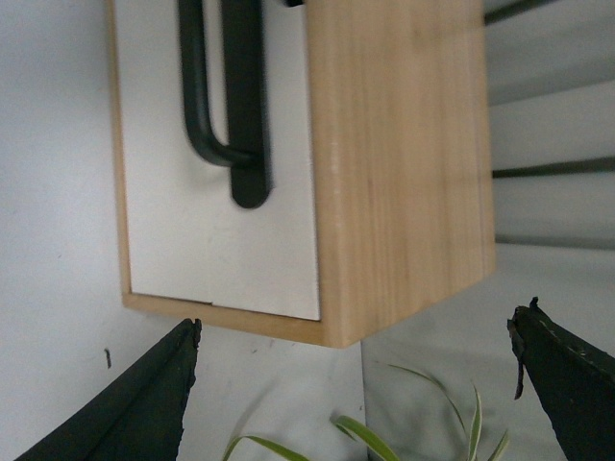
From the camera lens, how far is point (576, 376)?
0.080 m

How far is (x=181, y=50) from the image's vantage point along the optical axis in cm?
17.0

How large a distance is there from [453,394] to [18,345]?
44.0 centimetres

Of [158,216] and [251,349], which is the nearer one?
[158,216]

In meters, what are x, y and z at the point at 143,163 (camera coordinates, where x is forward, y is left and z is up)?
(0.269, 0.116, 0.050)

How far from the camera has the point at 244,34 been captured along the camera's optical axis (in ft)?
0.599

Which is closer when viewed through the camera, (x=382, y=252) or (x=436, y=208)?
(x=382, y=252)

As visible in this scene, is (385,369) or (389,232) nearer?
(389,232)

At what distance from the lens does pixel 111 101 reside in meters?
0.297

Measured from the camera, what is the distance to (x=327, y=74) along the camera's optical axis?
0.164m

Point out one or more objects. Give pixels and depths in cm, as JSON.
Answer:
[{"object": "drawer", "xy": [289, 192], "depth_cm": 17.8}]

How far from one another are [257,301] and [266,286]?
11mm

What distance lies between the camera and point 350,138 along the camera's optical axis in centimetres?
17.3

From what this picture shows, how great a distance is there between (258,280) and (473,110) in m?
0.256

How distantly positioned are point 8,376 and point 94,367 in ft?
0.172

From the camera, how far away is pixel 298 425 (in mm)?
456

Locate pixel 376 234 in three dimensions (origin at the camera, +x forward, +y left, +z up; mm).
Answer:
(188, -33, 0)

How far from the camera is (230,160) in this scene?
0.587 ft
